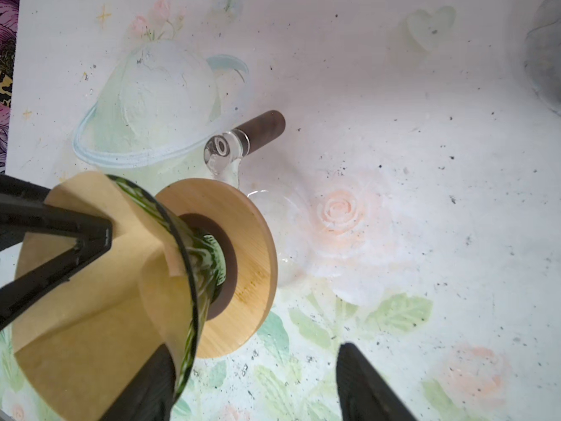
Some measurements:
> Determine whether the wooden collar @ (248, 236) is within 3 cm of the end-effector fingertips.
no
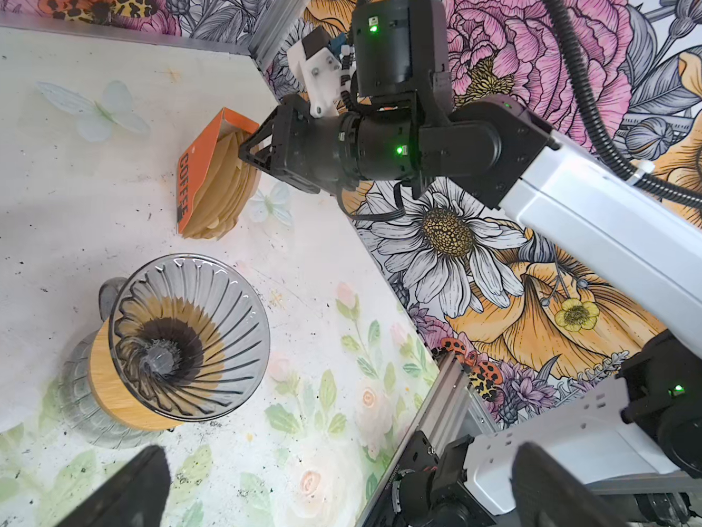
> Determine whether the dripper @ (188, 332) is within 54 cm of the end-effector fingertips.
yes
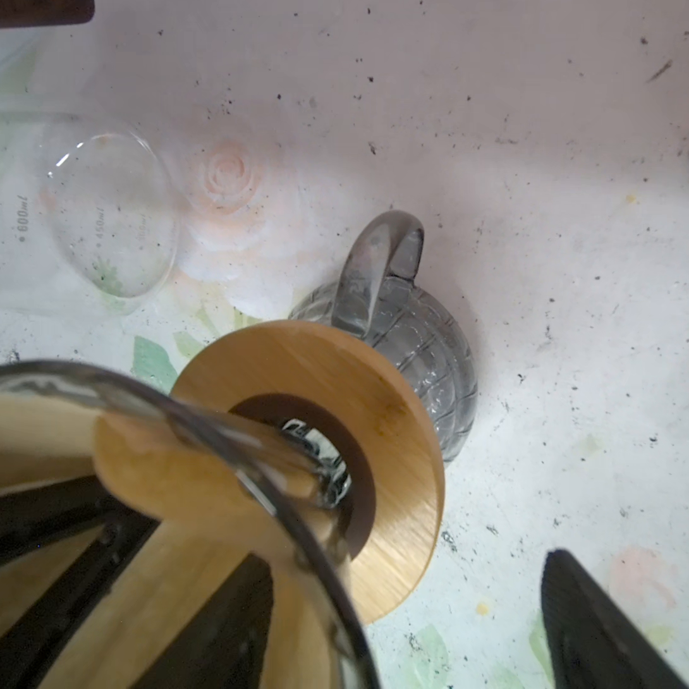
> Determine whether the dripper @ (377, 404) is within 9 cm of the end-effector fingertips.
yes
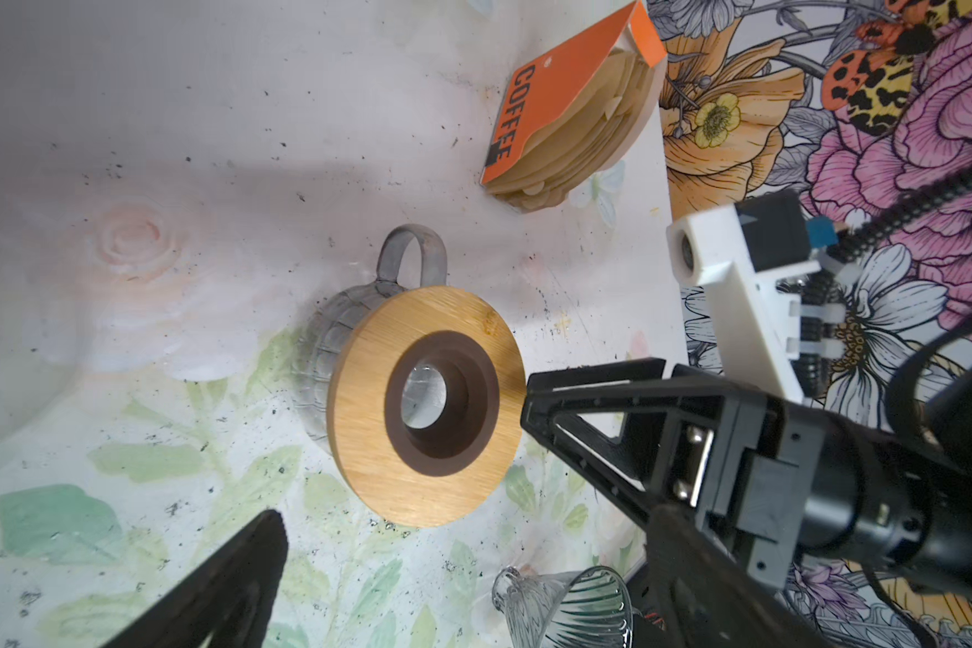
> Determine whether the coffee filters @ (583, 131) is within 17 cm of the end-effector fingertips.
no
